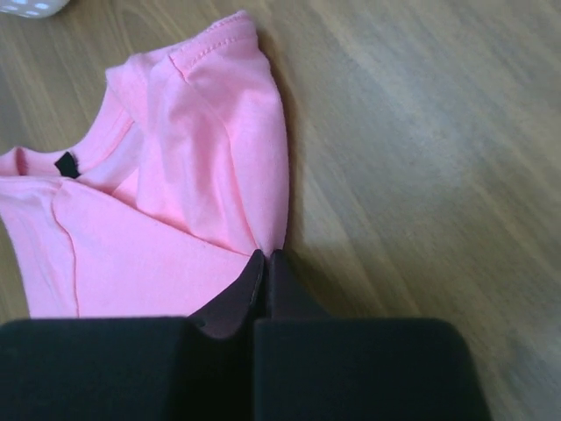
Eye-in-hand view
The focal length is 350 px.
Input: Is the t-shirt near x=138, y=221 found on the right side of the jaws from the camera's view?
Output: no
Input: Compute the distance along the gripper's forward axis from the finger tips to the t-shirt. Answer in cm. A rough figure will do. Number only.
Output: 4
